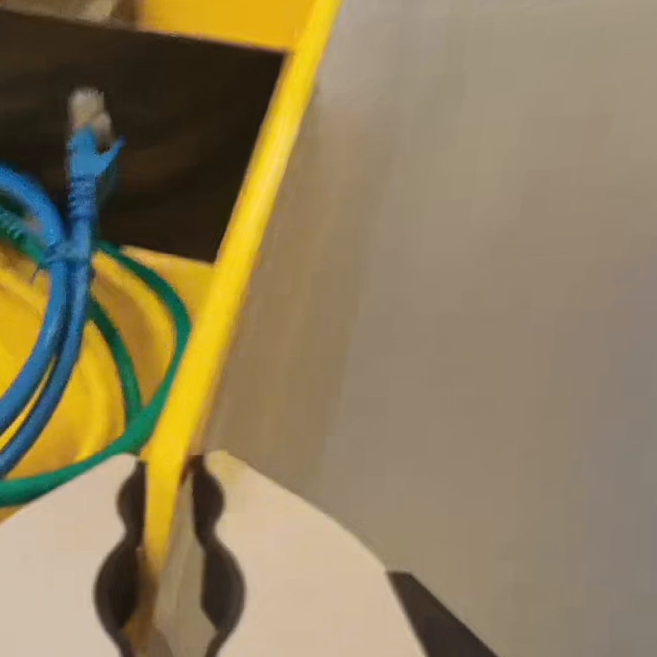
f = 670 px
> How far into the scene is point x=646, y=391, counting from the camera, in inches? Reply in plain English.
Looks like 9.8 in.
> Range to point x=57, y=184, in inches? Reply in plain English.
9.0 in.
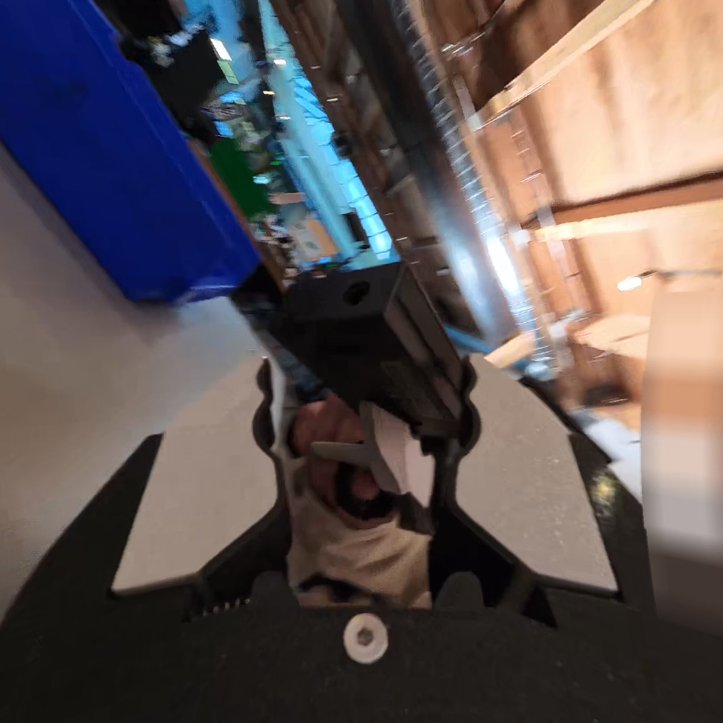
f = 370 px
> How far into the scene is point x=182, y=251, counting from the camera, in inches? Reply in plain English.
Looks like 12.1 in.
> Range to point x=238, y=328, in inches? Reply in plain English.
23.9 in.
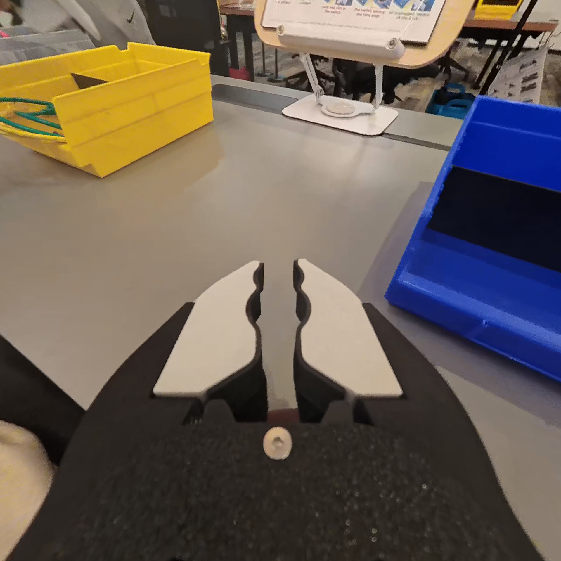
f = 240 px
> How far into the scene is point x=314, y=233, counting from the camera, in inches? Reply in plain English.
Looks like 11.3 in.
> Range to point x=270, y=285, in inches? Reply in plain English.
9.4 in.
